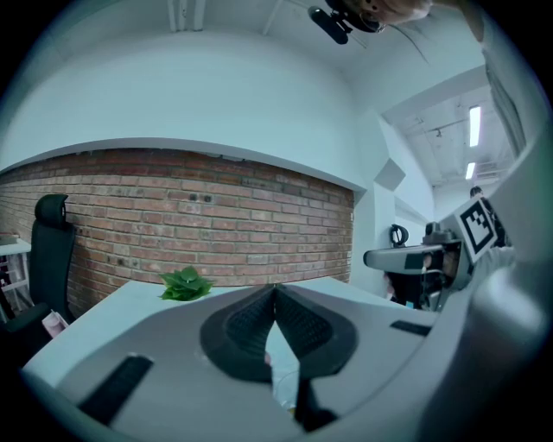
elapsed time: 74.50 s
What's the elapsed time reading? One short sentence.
The elapsed time is 74.50 s.
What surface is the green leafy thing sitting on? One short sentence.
It's sitting on a white tabletop.
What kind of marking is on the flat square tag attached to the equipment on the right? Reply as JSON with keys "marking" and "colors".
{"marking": "square fiducial-style pattern", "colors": ["black", "white"]}
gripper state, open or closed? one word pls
Closed
Looking at this photo, is the point at (x=213, y=123) or the point at (x=255, y=184) farther from where the picture was taken?
Checking the point at (x=213, y=123) against the point at (x=255, y=184), the farther from the camera turns out to be the point at (x=255, y=184).
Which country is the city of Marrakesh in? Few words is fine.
Morocco, in North Africa
Of the point at (x=211, y=137) and the brick wall located at (x=215, y=234), is the latter farther from the camera? (yes/no)
yes
hey which is further back, the plant located at (x=183, y=284) or the point at (x=199, y=255)
Of the pair the plant located at (x=183, y=284) and the point at (x=199, y=255), the one farther out is the point at (x=199, y=255).
